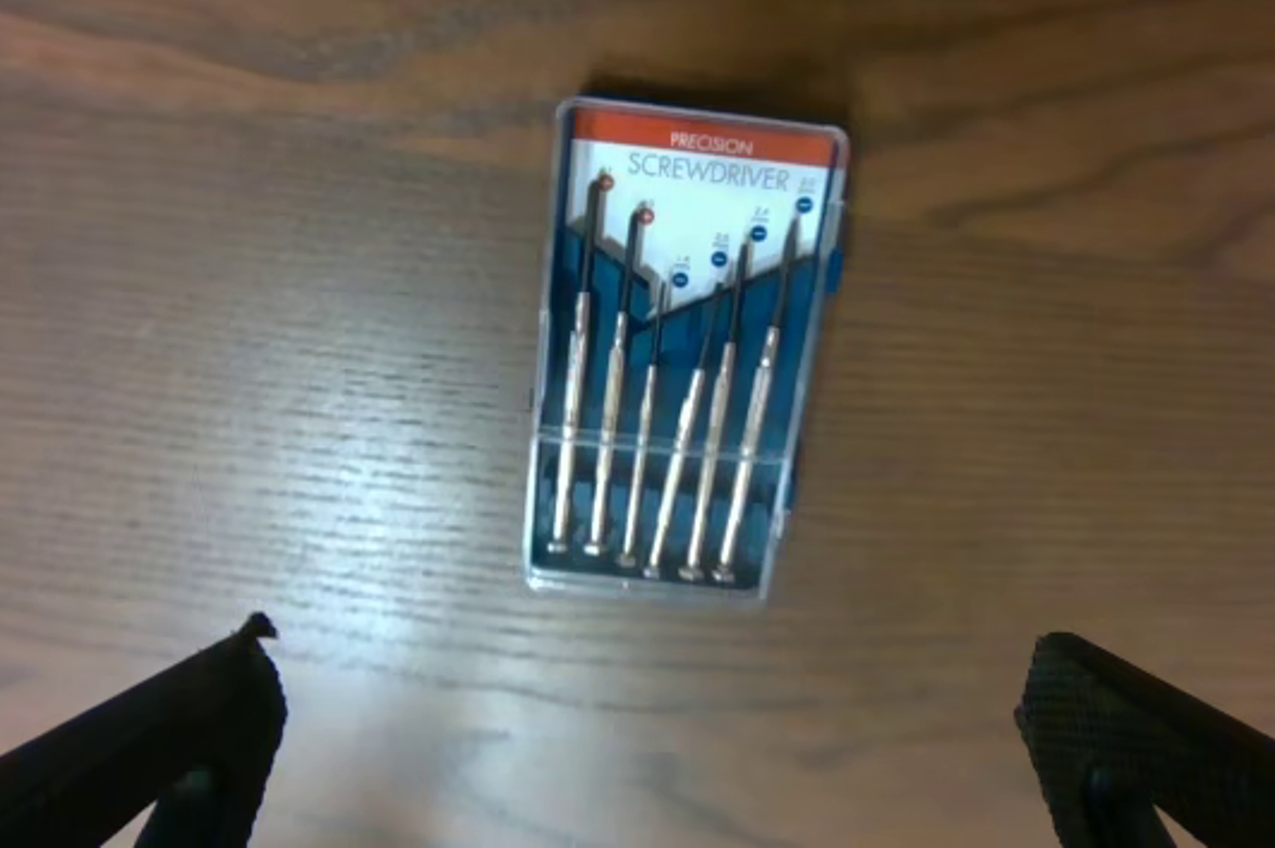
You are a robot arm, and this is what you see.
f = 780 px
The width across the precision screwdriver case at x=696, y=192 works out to 7.3 cm.
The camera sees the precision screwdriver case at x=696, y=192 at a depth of 19.8 cm.
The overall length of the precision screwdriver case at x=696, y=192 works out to 13.5 cm.
